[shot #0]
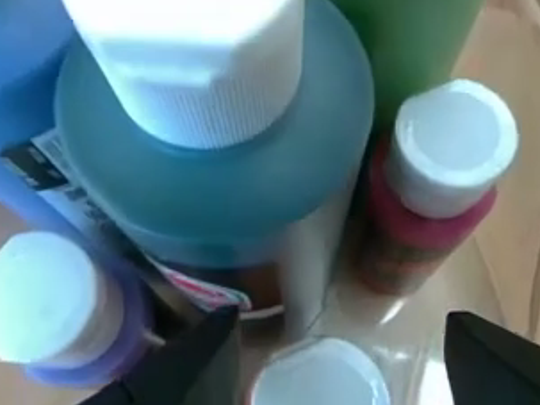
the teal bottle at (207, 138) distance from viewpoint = 77 mm
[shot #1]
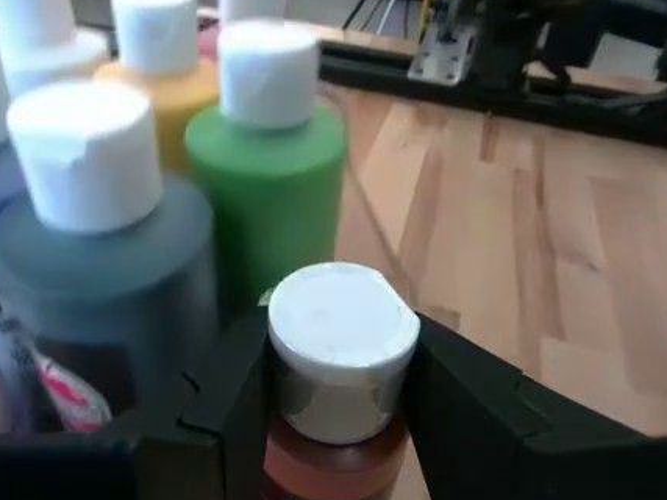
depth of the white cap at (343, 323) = 92 mm
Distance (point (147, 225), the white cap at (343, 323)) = 48 mm
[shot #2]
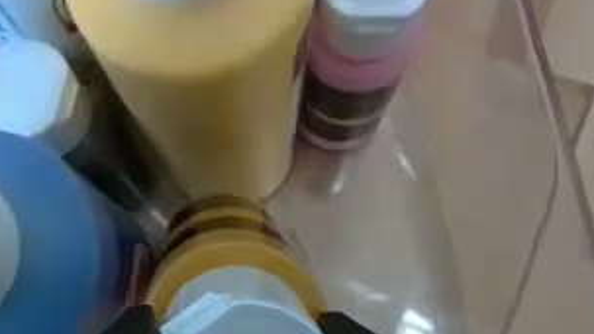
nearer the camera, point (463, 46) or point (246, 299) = point (246, 299)
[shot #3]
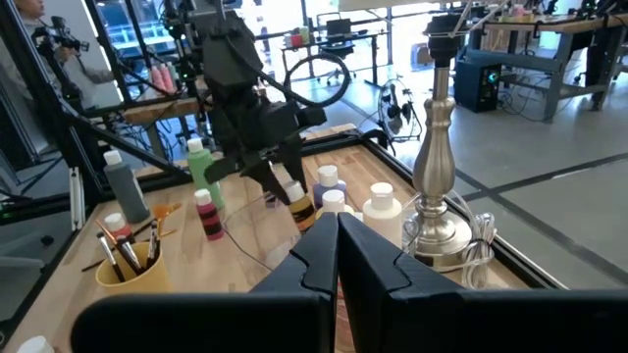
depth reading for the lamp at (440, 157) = 445 mm
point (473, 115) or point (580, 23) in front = point (580, 23)
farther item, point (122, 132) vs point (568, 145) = point (568, 145)
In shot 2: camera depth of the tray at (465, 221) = 256 mm
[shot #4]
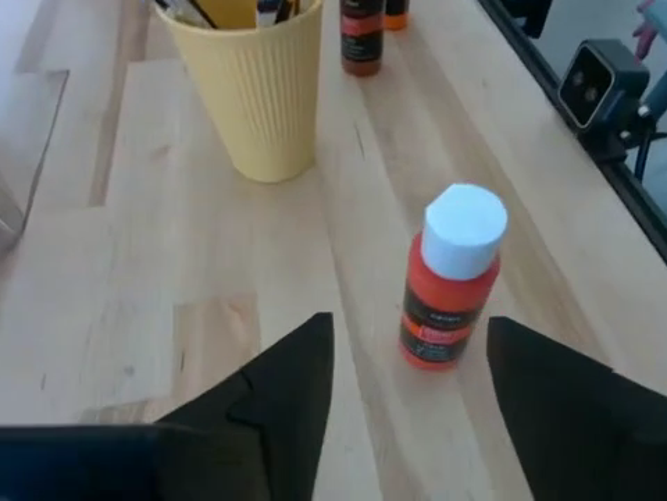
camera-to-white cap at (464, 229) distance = 142 mm
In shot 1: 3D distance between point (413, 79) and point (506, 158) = 130 mm
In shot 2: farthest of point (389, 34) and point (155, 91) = point (389, 34)
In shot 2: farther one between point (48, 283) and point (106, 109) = point (106, 109)
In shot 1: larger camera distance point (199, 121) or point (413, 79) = point (413, 79)
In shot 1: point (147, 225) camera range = 106 mm
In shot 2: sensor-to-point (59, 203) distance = 107 mm
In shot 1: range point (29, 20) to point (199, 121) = 85 mm
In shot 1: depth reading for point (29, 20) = 168 mm
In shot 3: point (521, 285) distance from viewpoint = 420 mm
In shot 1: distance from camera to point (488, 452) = 69 mm
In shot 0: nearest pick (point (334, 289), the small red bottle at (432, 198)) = the small red bottle at (432, 198)
